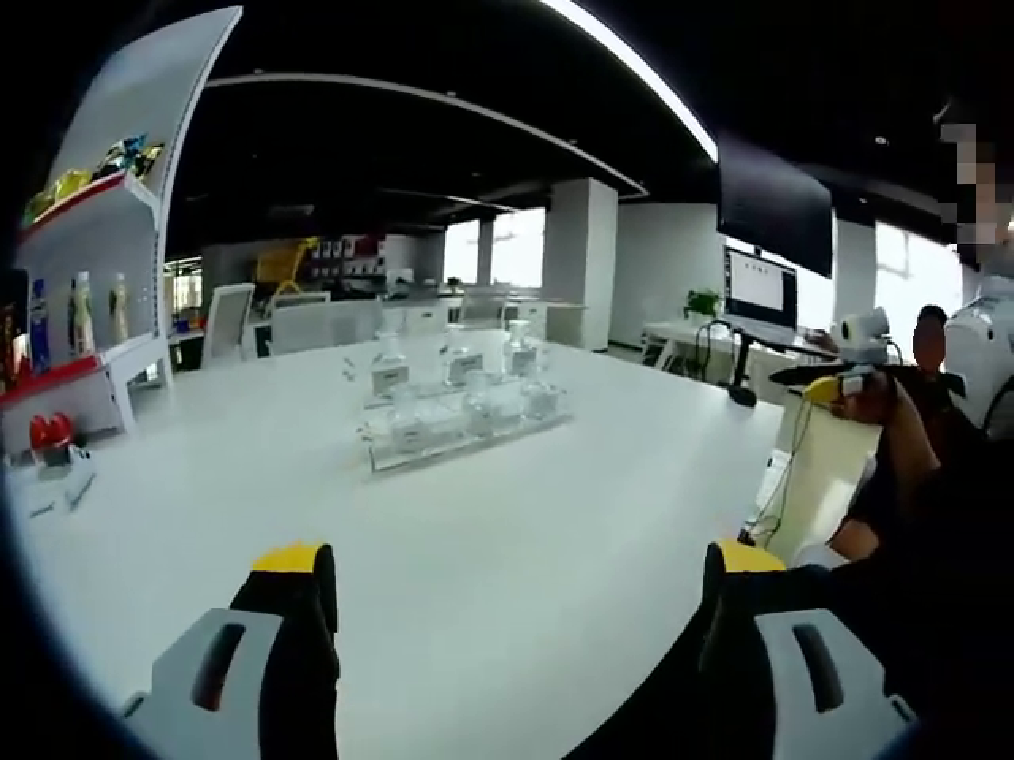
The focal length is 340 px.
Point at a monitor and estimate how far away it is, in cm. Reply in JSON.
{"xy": [758, 284], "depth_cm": 85.3}
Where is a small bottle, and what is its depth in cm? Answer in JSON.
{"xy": [388, 368], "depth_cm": 41.1}
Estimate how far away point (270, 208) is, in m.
3.72
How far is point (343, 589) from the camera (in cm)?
20.4
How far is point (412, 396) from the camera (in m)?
0.42
